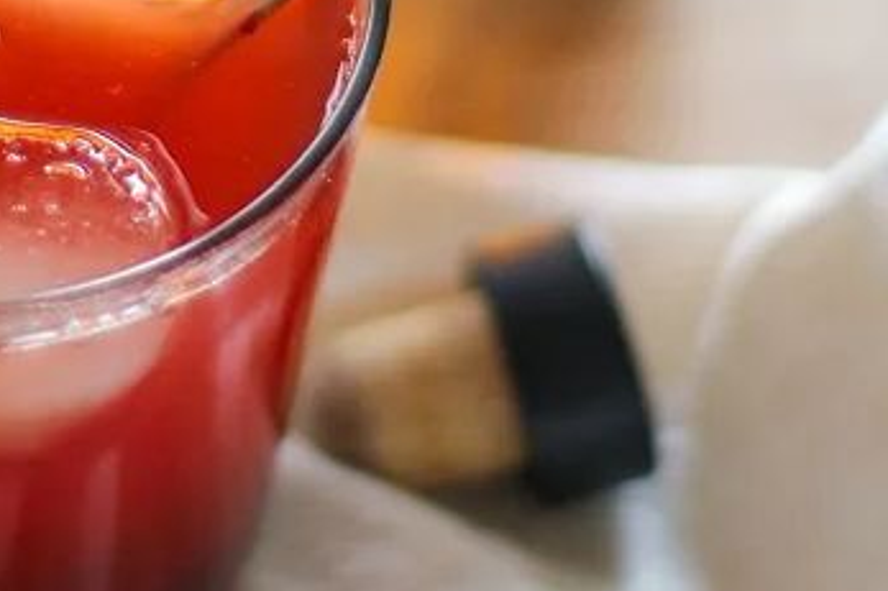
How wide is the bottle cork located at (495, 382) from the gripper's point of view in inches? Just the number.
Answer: 0.9
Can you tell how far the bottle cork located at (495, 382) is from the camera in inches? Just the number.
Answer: 22.8
